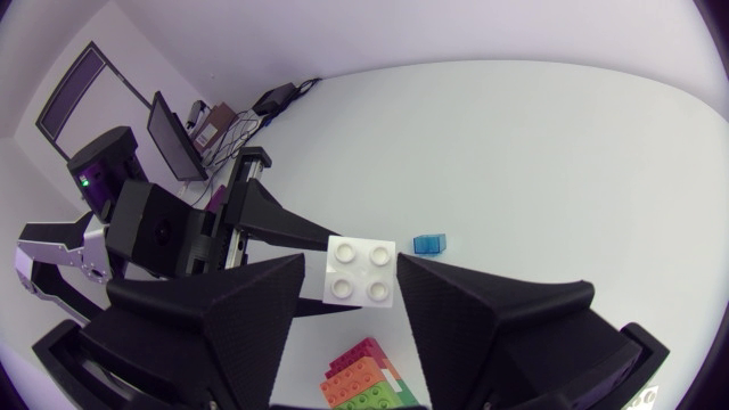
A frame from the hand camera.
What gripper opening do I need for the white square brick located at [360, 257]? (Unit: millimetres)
31
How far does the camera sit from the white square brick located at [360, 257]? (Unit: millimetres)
115
